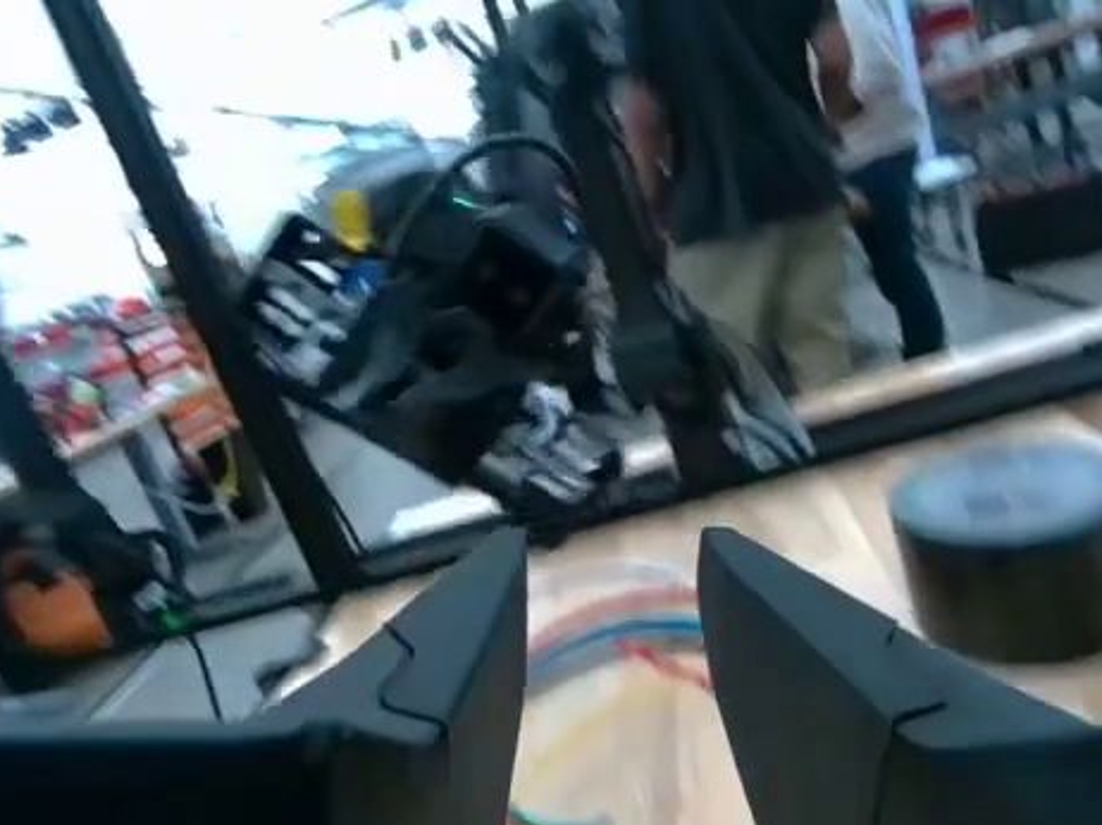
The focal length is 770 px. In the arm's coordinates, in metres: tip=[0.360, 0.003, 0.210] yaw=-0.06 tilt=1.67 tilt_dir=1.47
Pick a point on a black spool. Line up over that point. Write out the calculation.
Black spool: pixel (1012, 513)
Going straight down, the gripper lands: below the image
Error right in the image ≈ 0.168 m
Error up in the image ≈ 0.233 m
Image right, in the arm's axes = (cos(yaw), sin(yaw)) = (cos(-0.06), sin(-0.06)) = (0.998, -0.060)
Image up, in the arm's axes = (-sin(yaw), cos(yaw)) = (0.060, 0.998)
Move = error right · image right + error up · image up = 0.168 · (0.998, -0.060) + 0.233 · (0.060, 0.998) = (0.182, 0.222) m
Goal = tip + move = (0.360, 0.003) + (0.182, 0.222) = (0.542, 0.225) m
Length of the move = √(0.182² + 0.222²) = 0.287 m
Lined up before moving (within 0.02 m)? 0.287 ≥ 0.02, so no
